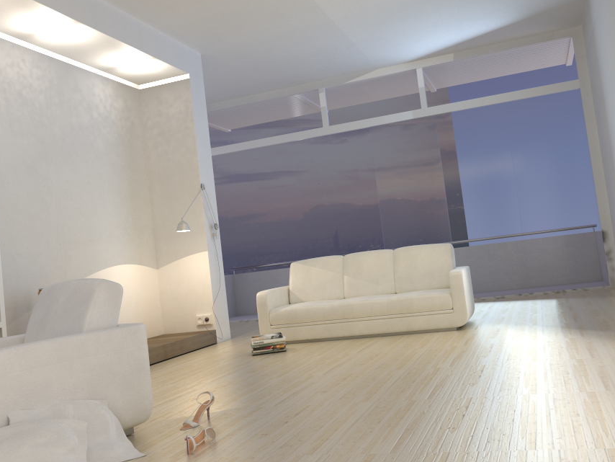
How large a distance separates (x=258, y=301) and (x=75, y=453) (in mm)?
3973

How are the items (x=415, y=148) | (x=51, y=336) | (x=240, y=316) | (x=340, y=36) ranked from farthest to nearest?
1. (x=240, y=316)
2. (x=415, y=148)
3. (x=340, y=36)
4. (x=51, y=336)

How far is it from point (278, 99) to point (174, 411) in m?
7.14

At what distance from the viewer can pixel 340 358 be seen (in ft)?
17.1

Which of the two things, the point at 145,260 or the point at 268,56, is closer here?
the point at 145,260

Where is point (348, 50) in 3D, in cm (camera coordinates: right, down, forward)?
(56, -243, 852)

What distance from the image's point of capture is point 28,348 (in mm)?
2972

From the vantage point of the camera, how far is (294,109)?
1108 centimetres

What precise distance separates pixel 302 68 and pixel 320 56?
1.70 feet

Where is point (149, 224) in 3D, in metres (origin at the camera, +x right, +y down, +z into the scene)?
(-1.91, -0.08, 7.78)

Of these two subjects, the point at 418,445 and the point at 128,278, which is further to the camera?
the point at 128,278

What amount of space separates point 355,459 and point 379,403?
935mm

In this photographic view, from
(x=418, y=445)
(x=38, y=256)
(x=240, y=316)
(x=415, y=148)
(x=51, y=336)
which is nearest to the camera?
(x=418, y=445)

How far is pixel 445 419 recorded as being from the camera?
9.72 ft

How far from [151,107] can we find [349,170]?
26.3 ft

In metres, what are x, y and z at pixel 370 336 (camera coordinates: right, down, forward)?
(0.63, 1.05, 6.35)

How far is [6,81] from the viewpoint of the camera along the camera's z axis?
5.92 meters

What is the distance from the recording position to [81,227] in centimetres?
664

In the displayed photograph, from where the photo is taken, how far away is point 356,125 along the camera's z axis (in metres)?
9.65

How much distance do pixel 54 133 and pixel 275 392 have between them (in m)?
3.83

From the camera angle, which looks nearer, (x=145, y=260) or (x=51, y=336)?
(x=51, y=336)

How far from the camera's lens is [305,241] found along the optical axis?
48.5ft

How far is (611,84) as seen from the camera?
6.67 m
